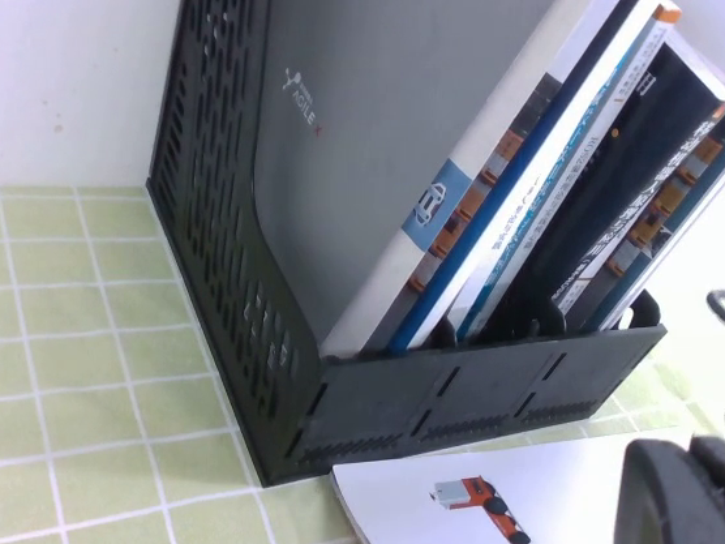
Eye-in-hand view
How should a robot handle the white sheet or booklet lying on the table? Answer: Grip its edge gently, without creasing it
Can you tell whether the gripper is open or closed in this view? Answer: No, too little is visible
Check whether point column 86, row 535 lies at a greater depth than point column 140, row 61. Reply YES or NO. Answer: NO
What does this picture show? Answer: A black holder with books or magazines standing in it sits on a pale green surface with a white grid, beside a white sheet or booklet with a red and orange picture, with dark gripper parts at the right edge.
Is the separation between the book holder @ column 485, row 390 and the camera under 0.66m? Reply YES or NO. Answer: YES
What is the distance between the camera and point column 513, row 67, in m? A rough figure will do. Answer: It's 0.32m away.
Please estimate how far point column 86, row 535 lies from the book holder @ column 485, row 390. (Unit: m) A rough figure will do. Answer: Best guess: 0.22m.
